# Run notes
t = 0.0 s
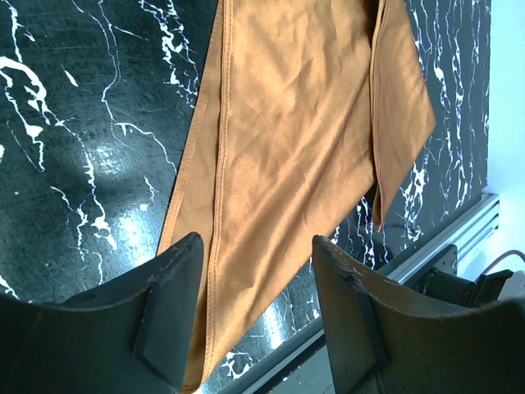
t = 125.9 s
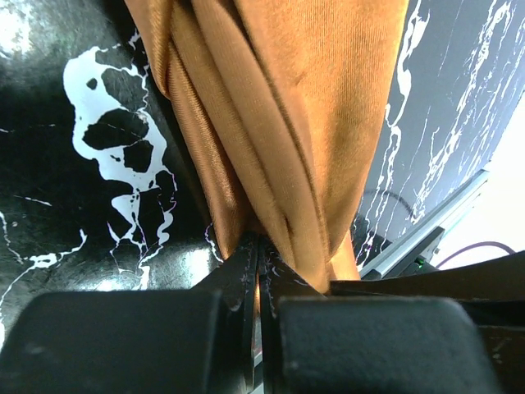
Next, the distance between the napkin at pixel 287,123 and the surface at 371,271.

Looks like 10.6 in.

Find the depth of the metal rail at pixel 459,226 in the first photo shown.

22.7 in.

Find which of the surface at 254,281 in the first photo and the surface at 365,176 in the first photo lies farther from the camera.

I think the surface at 365,176 in the first photo.

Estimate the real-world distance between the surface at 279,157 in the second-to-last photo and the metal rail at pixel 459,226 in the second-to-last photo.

Looks like 17.6 in.

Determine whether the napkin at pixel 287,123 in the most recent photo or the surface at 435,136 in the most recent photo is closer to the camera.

The nearer one is the napkin at pixel 287,123 in the most recent photo.

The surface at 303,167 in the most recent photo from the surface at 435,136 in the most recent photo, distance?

Just about 8.7 in.

